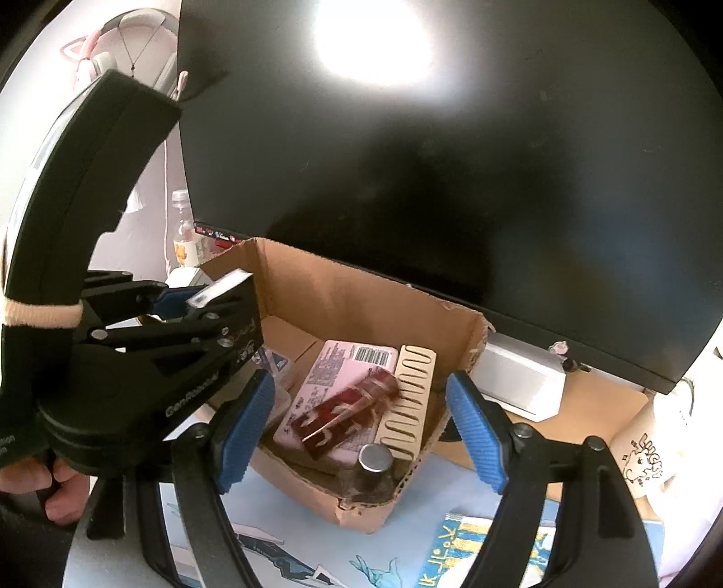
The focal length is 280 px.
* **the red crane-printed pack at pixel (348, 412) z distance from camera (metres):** 0.161
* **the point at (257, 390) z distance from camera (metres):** 0.095
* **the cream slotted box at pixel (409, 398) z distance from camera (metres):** 0.190
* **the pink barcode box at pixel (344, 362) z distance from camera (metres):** 0.218
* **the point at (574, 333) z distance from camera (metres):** 0.172
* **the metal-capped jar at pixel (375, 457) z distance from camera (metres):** 0.126
